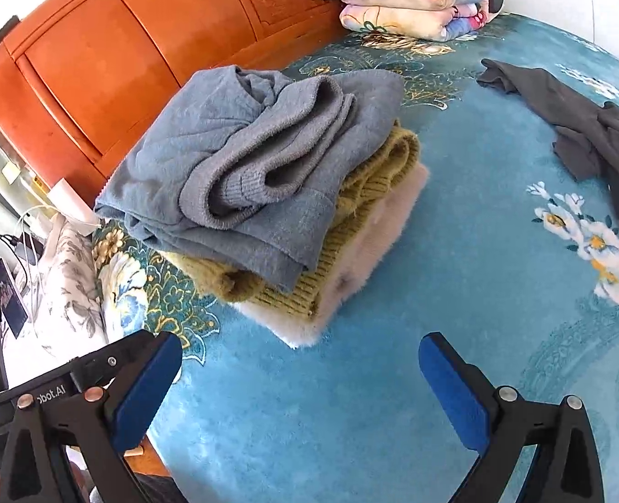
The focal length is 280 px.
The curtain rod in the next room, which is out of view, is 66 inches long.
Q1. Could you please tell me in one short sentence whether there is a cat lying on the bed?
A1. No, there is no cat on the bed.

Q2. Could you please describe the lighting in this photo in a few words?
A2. Bright and fairly even

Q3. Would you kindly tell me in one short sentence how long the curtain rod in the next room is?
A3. The curtain rod is 66 inches long.

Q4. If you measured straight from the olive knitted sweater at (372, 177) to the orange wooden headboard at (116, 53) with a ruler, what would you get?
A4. ~67.6 cm

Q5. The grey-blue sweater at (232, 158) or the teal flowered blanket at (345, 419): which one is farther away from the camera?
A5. The teal flowered blanket

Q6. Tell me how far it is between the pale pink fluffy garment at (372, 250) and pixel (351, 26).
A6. ~90.3 cm

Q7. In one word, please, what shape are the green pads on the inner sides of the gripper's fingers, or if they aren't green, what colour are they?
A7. Blue

